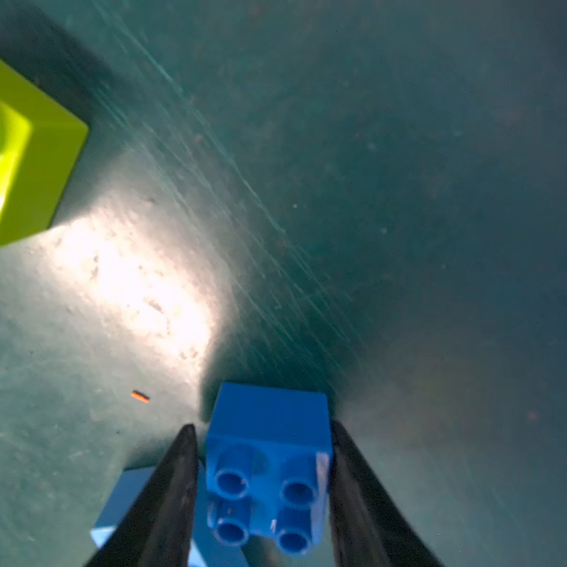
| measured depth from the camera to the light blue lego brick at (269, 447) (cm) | 7.7 |
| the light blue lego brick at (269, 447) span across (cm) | 3.0 |
